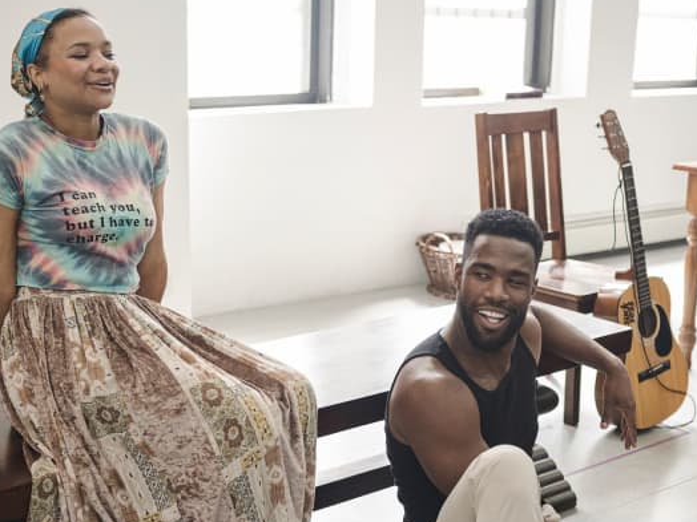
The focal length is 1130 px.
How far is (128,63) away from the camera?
3.95 metres

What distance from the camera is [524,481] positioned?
1866 millimetres

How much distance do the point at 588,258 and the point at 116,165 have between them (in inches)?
170

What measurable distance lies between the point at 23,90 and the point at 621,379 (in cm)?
140

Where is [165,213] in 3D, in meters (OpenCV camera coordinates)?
(-0.67, -0.17, 4.14)

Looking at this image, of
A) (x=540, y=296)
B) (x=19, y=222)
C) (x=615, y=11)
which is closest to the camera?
(x=19, y=222)

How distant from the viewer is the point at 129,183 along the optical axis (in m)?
2.24

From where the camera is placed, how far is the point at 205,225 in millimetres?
4822

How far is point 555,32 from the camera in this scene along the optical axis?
6052 millimetres

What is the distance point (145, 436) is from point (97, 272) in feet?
1.13

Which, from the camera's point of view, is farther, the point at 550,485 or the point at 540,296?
the point at 540,296

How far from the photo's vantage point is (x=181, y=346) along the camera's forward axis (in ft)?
7.34

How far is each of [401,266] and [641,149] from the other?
1804mm

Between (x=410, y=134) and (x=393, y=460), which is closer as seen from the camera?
(x=393, y=460)

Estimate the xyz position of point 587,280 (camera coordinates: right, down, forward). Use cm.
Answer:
(81, 7, 387)

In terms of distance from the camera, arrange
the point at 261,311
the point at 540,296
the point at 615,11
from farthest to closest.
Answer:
1. the point at 615,11
2. the point at 261,311
3. the point at 540,296

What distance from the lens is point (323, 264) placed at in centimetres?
522

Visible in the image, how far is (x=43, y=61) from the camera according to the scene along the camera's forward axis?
214cm

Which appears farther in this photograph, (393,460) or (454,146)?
(454,146)

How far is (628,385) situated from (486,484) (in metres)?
0.74

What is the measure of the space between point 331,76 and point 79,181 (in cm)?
327

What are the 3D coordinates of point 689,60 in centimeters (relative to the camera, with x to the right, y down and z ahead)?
(207, -122, 690)

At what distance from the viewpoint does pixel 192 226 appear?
478 cm
